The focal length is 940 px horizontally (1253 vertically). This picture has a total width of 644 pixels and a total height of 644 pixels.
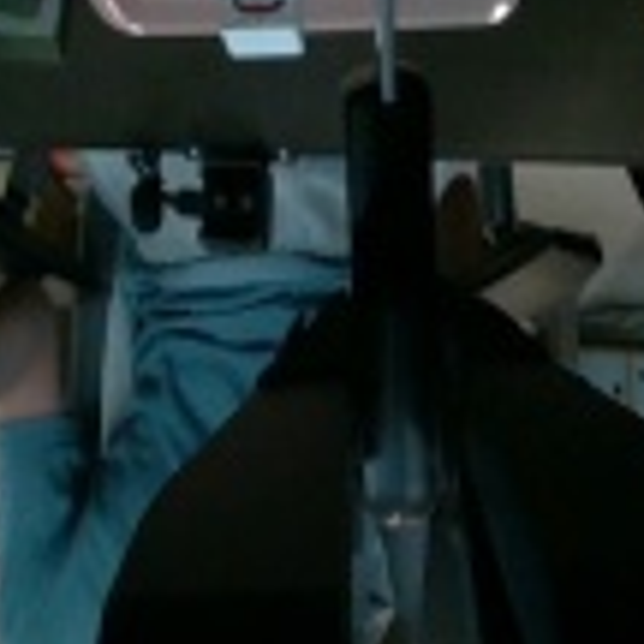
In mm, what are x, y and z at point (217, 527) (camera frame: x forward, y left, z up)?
(86, 9, -14)

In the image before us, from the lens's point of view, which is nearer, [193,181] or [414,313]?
[414,313]

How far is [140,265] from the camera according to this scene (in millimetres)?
1082

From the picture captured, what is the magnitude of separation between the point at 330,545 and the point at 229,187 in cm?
55.4

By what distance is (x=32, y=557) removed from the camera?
1.06 metres

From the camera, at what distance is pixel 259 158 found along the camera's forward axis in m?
0.63

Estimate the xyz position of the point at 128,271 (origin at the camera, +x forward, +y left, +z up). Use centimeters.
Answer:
(109.9, 22.6, 4.5)

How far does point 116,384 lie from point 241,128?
1.908 ft

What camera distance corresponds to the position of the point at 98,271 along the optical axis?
3.731 feet

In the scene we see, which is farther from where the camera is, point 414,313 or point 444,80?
point 444,80

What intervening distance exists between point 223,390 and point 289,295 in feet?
0.35

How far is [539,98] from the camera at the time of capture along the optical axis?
563 millimetres

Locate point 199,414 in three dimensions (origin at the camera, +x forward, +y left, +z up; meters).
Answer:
(1.048, 0.135, -0.076)

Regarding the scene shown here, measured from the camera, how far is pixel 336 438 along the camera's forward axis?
99 mm

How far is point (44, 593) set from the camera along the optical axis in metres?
1.06

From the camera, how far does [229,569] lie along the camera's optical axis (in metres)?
0.08

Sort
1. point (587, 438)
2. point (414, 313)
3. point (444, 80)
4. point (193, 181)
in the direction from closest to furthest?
point (587, 438) < point (414, 313) < point (444, 80) < point (193, 181)

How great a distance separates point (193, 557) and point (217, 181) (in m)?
0.56

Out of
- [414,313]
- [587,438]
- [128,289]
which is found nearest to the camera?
[587,438]

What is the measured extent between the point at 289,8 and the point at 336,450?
0.36 meters

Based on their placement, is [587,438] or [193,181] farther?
[193,181]

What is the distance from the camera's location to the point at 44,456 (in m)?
1.05

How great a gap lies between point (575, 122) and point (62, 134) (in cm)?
33.8
